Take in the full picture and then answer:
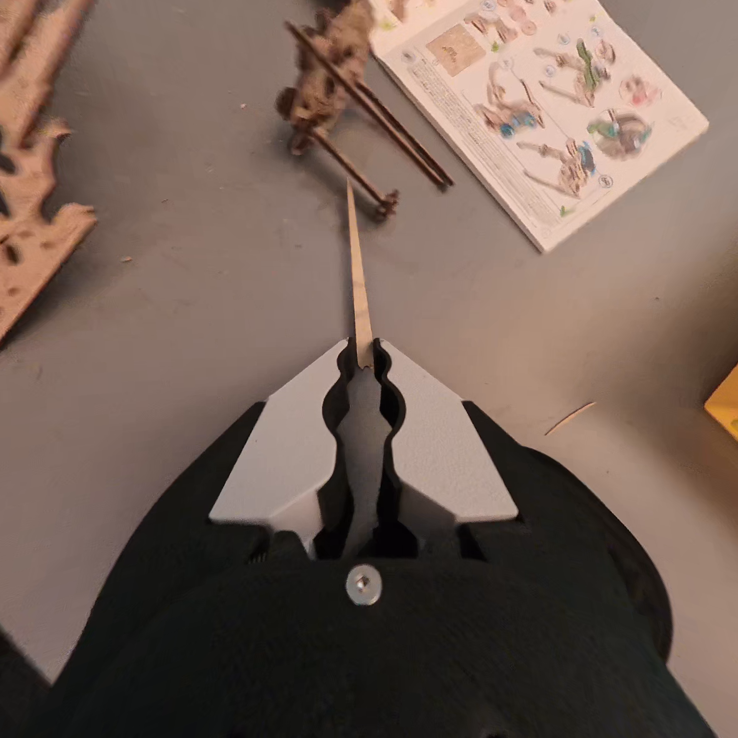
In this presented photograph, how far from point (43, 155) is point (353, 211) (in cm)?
12.7

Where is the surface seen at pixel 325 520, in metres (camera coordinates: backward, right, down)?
(-0.073, -0.010, 0.036)

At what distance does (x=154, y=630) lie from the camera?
4.5 centimetres

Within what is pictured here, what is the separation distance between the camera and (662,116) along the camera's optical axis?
0.190 m

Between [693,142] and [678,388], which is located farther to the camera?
[693,142]

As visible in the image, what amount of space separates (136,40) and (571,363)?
306 mm

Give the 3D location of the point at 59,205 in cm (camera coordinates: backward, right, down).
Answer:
(-16.2, -16.2, -8.6)

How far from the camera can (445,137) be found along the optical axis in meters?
0.181

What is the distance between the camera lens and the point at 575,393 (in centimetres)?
16.6

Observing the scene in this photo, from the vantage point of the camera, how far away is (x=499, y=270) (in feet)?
0.567

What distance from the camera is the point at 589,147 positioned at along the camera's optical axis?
18.5cm

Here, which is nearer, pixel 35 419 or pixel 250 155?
pixel 35 419

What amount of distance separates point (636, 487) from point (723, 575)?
0.060 m

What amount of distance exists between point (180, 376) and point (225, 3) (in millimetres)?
224

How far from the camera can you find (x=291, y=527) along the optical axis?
0.066 m

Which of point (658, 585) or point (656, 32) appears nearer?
point (658, 585)

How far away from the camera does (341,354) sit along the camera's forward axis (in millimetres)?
121

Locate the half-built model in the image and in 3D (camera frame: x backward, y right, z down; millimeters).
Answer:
[331,80], at (-142, -17, -133)
